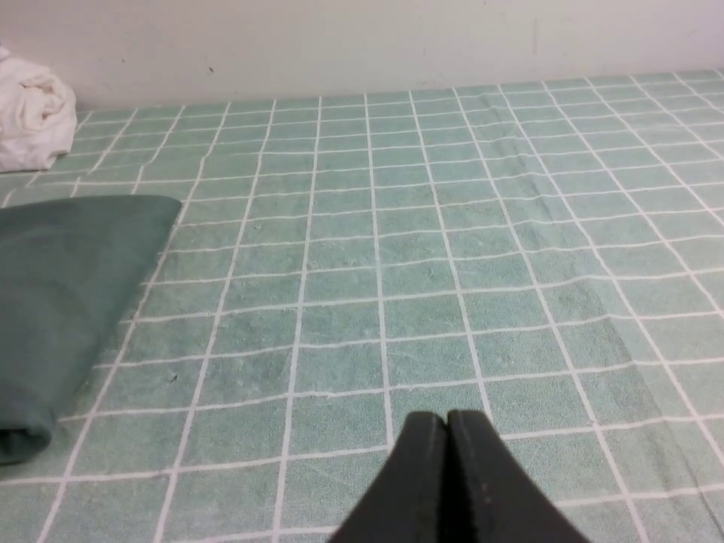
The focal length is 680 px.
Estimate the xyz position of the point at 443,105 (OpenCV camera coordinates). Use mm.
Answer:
(86, -176, 720)

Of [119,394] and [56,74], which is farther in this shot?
[56,74]

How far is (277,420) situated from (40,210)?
0.21 meters

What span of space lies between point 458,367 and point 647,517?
0.399 feet

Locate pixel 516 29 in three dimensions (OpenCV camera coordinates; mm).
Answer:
(166, -259, 726)

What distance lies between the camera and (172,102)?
77.0cm

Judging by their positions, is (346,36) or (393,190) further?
(346,36)

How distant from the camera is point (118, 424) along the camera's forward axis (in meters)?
0.35

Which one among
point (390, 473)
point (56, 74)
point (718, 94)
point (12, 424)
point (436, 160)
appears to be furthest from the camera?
point (56, 74)

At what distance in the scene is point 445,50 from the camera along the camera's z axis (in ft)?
2.43

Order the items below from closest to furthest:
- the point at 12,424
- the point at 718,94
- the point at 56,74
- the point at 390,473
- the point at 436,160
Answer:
the point at 390,473, the point at 12,424, the point at 436,160, the point at 718,94, the point at 56,74

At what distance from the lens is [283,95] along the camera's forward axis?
770 millimetres

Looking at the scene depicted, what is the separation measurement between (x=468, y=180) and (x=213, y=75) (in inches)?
13.57

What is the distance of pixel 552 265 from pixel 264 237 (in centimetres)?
20.2

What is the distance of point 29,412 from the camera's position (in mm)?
309

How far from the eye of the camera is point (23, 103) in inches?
27.20

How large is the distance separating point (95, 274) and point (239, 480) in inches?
6.04

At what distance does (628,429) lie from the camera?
1.005 feet

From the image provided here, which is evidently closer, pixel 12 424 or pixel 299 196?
pixel 12 424

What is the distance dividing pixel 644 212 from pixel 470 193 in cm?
13.1

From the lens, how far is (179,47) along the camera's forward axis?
2.424 feet

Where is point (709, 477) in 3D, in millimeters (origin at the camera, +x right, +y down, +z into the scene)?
(148, 88, 281)

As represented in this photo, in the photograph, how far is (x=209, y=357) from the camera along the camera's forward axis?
384 millimetres
